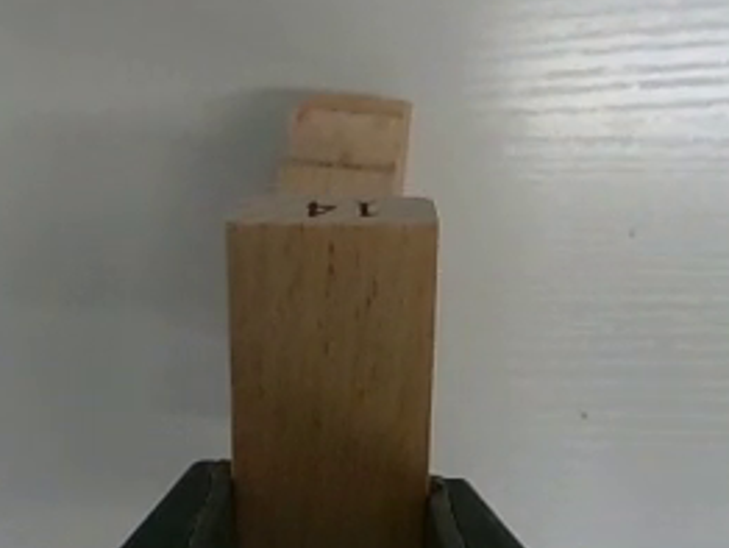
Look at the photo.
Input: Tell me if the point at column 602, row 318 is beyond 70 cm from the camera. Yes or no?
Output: No.
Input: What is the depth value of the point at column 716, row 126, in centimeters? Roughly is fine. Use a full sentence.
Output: The point at column 716, row 126 sits 28 cm from the camera.
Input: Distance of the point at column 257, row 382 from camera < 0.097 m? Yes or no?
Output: No.
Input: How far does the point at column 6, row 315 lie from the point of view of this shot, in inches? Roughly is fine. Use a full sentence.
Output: The distance between the lens and the point at column 6, row 315 is 12 in.
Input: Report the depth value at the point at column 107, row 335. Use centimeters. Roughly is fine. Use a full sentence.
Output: The point at column 107, row 335 is at a depth of 31 cm.
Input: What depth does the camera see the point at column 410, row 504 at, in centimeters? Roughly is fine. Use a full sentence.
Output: The depth of the point at column 410, row 504 is 13 cm.
